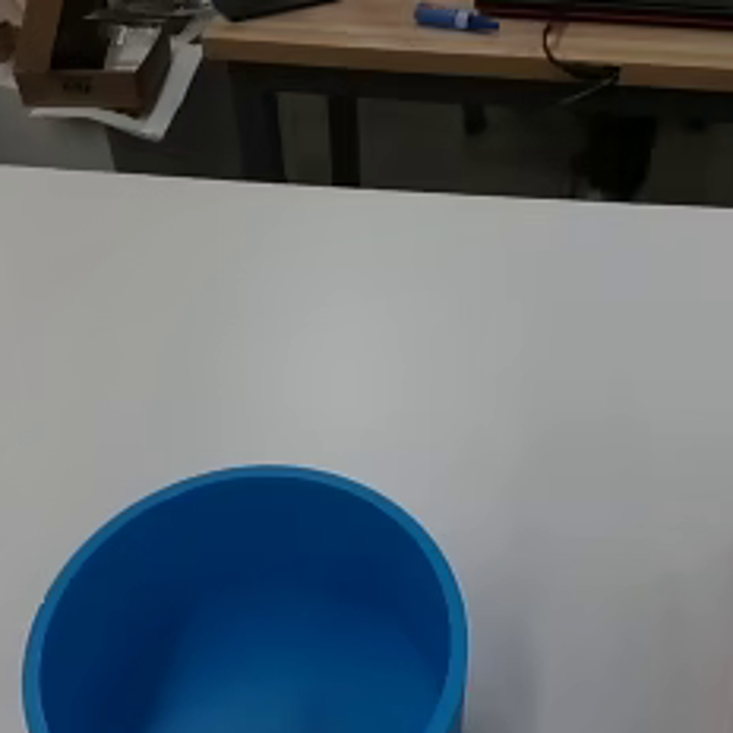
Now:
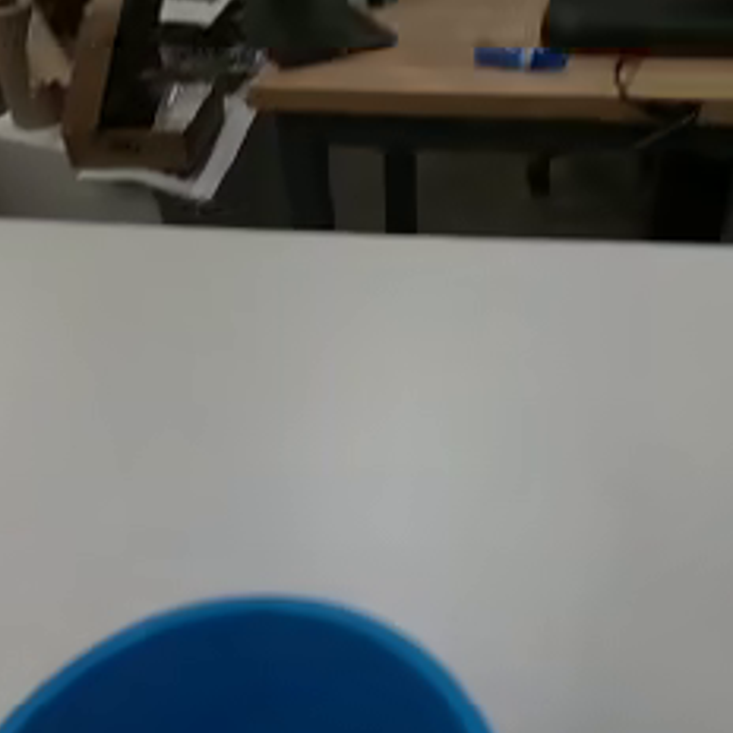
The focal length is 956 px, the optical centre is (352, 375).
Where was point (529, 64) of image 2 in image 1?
[464, 26]
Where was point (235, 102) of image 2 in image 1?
[181, 43]
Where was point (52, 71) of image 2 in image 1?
[2, 11]
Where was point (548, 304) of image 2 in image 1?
[478, 253]
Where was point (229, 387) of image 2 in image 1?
[207, 320]
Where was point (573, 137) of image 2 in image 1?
[505, 94]
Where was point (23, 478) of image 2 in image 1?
[35, 396]
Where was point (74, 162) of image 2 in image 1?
[26, 100]
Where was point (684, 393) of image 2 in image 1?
[586, 328]
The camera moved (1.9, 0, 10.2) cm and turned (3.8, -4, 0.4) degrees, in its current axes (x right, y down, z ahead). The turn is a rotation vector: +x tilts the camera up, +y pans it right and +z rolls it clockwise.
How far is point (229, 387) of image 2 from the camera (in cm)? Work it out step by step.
Same point in image 1: (207, 320)
Lens distortion: small
Corrected for the turn = (207, 320) rotated by (-3.8, 4, -0.4) degrees = (275, 384)
Shift in x = 275 - 229 = 46 px
Pixels from centre = 275 - 352 = -77 px
Depth = (focal length * move right - pixels from centre * move ahead) / shift = (956 * 1.9 - (-77) * 10.2) / 46 = (1816.4 - (-785.4)) / 46 = 2601.8 / 46 = 56.6 cm
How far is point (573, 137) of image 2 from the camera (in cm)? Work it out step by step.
Same point in image 1: (505, 94)
Lens distortion: small
Corrected for the turn = (505, 94) rotated by (-3.8, 4, -0.4) degrees = (569, 157)
Shift in y = 157 - 137 = 20 px
Pixels from centre = 157 - 375 = -218 px
Depth = (focal length * move down - pixels from centre * move ahead) / shift = (956 * 0 - (-218) * 10.2) / 20 = (0 - (-2223.6)) / 20 = 2223.6 / 20 = 111.2 cm
